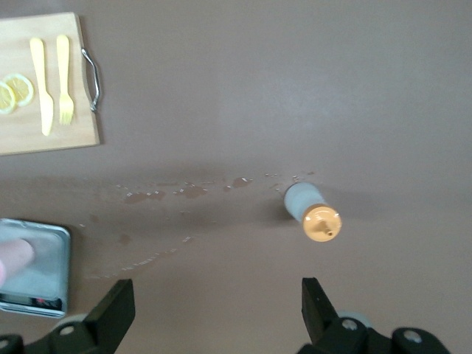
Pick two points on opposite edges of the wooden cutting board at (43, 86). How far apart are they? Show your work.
True size ≈ 24.2 cm
Opposite edges: (36, 16), (50, 150)
Apparent size = √((50 − 36)² + (150 − 16)²) = 135 px
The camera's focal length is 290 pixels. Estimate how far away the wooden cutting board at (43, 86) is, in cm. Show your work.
Depth = focal length × true size ÷ apparent size = 290 × 24.2 ÷ 135 = 52.0 cm
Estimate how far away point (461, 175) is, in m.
0.55
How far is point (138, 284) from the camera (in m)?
0.61
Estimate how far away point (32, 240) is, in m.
0.56
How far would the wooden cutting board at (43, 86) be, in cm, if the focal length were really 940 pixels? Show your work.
Depth = focal length × true size ÷ apparent size = 940 × 24.2 ÷ 135 = 168.5 cm
